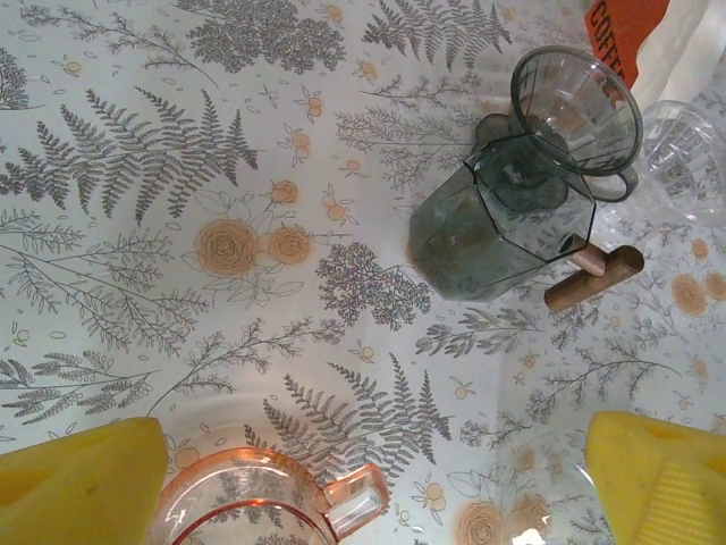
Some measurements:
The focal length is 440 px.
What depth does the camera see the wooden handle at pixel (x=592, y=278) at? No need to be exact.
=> Looks like 11 in.
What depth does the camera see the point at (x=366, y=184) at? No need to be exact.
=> Looks like 13 in.
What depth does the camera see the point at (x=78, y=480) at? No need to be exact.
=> Looks like 3 in.
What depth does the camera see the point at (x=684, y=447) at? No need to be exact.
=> Looks like 3 in.
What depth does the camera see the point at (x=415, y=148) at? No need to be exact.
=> Looks like 14 in.
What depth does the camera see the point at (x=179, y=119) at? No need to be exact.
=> Looks like 12 in.
